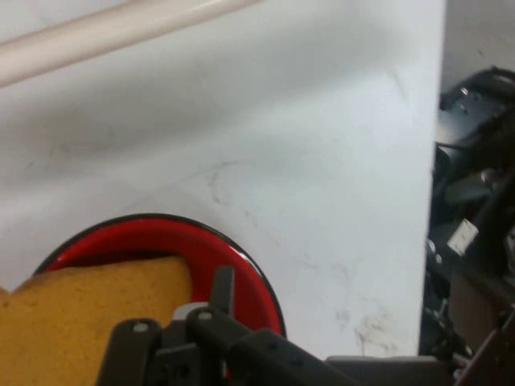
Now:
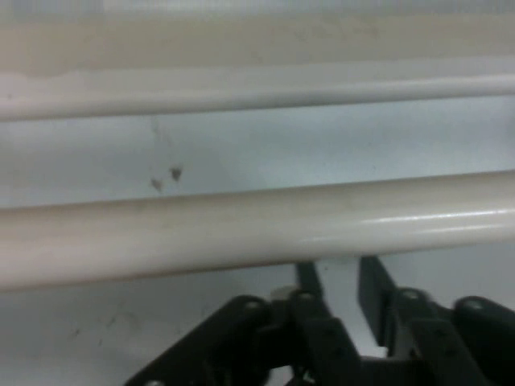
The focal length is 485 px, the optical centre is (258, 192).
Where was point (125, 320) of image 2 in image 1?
[58, 152]
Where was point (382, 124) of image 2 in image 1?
out of view
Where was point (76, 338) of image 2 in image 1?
[29, 170]
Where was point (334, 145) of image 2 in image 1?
out of view
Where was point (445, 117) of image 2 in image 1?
out of view
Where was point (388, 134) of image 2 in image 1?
out of view
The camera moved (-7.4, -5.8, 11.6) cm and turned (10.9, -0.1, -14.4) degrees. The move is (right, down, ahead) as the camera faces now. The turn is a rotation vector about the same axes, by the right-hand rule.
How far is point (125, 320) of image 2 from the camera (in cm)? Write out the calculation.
In image 1: (58, 152)
Lens distortion: small
Corrected for the turn = (58, 152) rotated by (-10.9, 0.1, 14.4) degrees = (65, 195)
Parallax in y = 195 − 320 = -125 px
Pixels from centre = 195 − 192 = 3 px
Depth = (focal length × move down − pixels from centre × move ahead) ÷ parallax = (485 × (-5.8) − 3 × 11.6) ÷ (-125) = (-2813 − 34.8) ÷ (-125) = -2847.8 ÷ (-125) = 22.8 cm
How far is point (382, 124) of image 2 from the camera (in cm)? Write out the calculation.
In image 1: out of view, so can't triangulate
Depth by eye ≈ 28.8 cm
